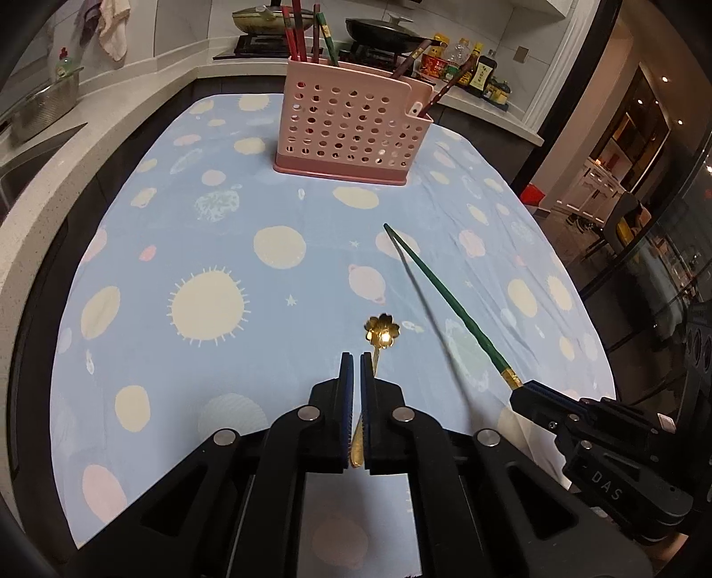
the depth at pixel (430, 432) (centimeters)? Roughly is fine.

The camera is 7 centimeters from pixel (430, 432).

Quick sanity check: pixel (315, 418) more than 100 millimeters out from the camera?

no

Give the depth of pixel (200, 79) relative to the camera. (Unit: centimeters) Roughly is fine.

Depth: 50 centimeters.

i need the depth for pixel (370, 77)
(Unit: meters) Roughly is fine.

Close to 0.22 meters.

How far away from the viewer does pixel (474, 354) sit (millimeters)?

Depth: 230 millimeters.

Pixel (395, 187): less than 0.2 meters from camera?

no

